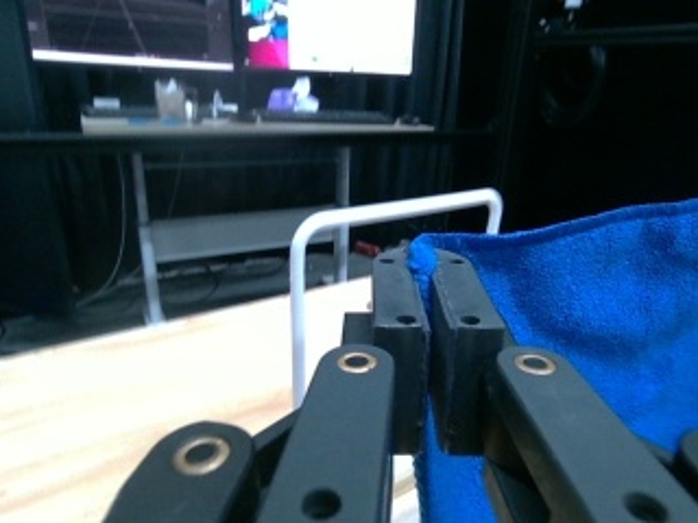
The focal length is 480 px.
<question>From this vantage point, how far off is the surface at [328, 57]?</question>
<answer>165.0 centimetres or so.</answer>
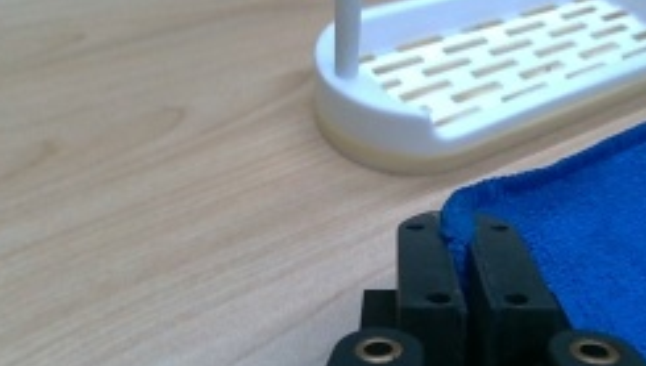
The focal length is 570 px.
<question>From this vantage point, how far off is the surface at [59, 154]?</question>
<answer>19.7 centimetres or so.</answer>
